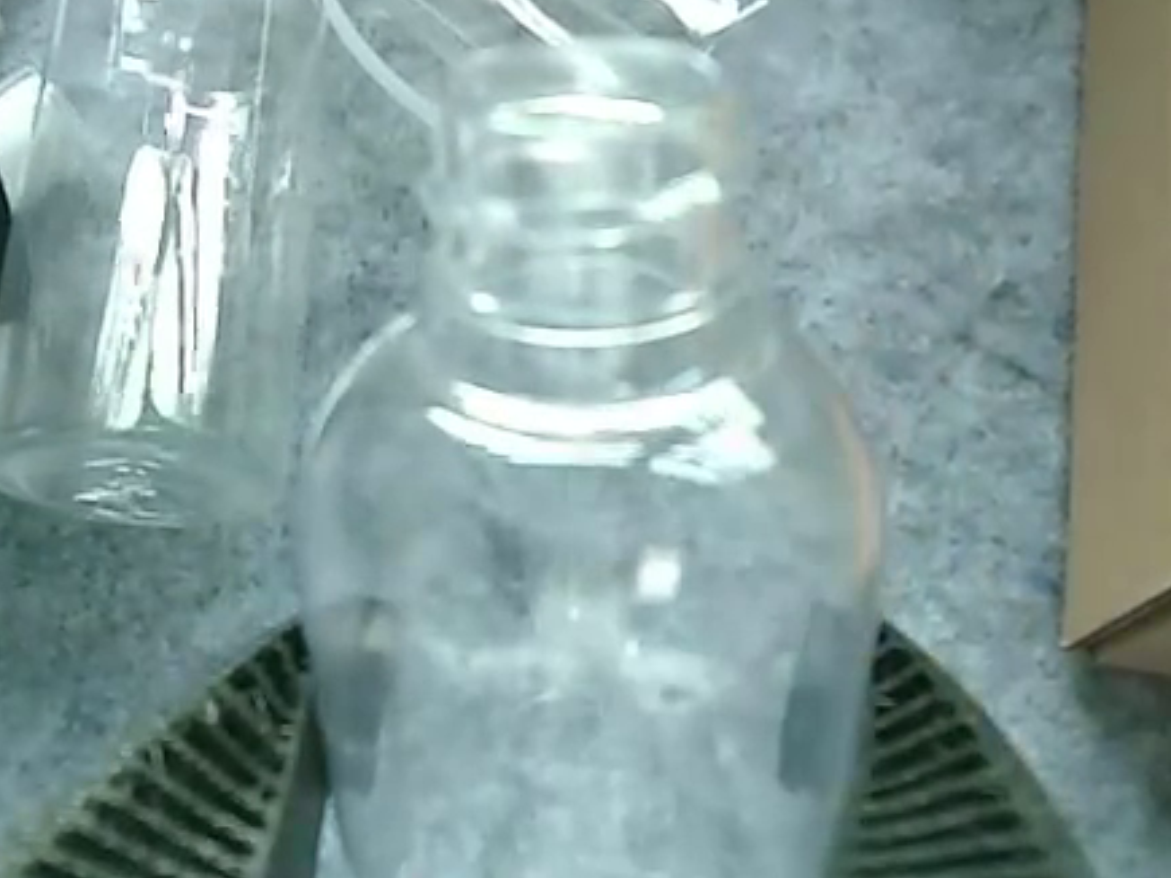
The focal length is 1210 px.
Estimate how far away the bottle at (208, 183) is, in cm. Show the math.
Physical size ≈ 4.4 cm
Edges: (30, 151), (308, 202)
Size in pixels = sqrt((308 - 30)^2 + (202 - 151)^2) = 283 px
Distance = focal length * physical size / size in pixels = 1210 * 4.4 / 283 = 18.8 cm
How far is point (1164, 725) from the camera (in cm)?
16.3
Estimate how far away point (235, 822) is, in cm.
9.4
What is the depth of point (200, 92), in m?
0.19
